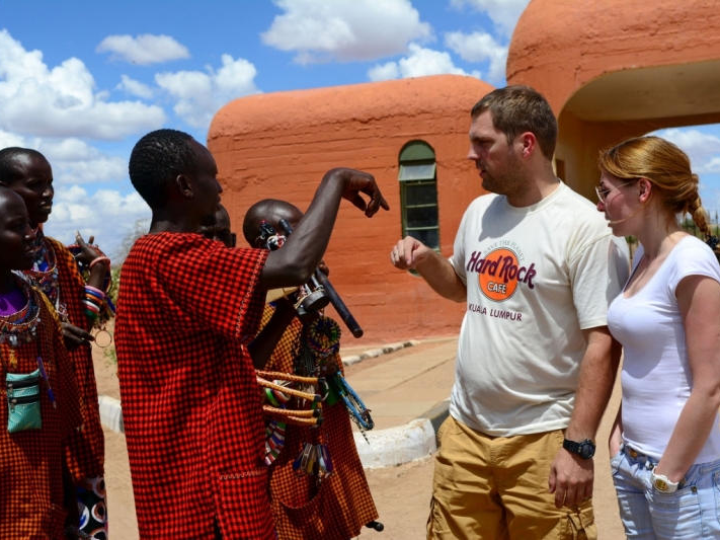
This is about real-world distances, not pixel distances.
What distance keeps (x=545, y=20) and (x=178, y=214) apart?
946 centimetres

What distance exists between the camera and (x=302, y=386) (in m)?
3.32

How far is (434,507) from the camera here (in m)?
3.17

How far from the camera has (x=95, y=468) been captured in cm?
371

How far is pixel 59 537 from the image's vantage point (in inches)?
127

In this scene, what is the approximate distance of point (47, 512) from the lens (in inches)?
122

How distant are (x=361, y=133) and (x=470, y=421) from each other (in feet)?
35.8

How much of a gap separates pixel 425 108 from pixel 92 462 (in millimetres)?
10436

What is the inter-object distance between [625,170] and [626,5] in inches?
343

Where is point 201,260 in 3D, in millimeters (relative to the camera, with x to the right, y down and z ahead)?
(-417, -24, 2190)

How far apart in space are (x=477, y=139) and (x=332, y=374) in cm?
119

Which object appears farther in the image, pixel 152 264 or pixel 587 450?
pixel 587 450

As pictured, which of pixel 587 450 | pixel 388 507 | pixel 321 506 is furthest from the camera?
pixel 388 507

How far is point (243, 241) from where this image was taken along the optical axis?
47.8 ft

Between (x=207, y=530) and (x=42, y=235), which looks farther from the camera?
(x=42, y=235)

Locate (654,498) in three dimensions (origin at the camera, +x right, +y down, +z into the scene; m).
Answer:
(0.87, 0.68, 2.48)

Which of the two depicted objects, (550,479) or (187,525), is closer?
(187,525)

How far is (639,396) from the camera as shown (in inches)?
101

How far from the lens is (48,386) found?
10.5 feet

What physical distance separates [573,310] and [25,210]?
209 cm

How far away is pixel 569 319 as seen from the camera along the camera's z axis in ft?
9.48

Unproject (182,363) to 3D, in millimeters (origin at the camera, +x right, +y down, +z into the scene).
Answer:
(-480, 252, 2262)

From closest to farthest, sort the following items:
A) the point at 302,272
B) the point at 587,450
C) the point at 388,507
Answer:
the point at 302,272 < the point at 587,450 < the point at 388,507
